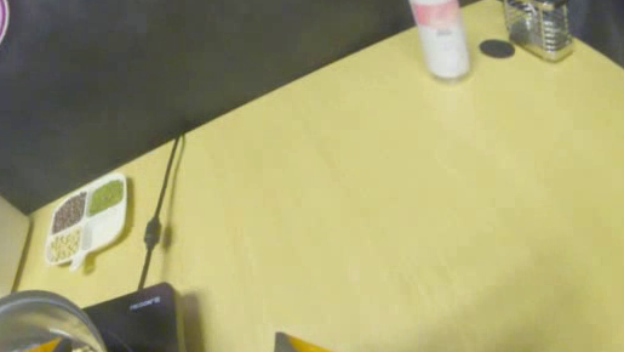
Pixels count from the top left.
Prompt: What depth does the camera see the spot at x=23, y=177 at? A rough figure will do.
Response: 52 centimeters

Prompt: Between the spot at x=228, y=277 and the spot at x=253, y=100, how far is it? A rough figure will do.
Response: 33 centimeters

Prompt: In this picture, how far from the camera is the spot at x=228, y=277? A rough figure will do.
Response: 39 centimeters

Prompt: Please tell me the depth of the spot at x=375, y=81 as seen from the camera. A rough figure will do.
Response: 57 centimeters

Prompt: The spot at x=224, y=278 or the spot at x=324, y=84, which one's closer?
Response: the spot at x=224, y=278

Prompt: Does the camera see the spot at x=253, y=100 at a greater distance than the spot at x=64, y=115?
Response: yes

